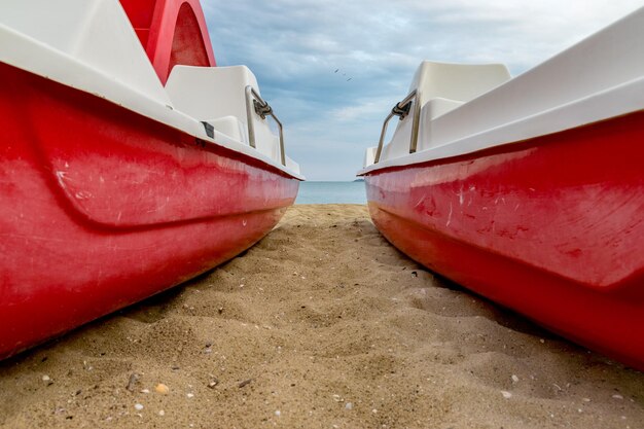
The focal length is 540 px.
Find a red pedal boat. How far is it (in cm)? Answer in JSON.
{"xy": [529, 184], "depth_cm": 202.0}
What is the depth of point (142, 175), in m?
2.076
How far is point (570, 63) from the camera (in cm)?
205.4
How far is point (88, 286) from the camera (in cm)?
194.4
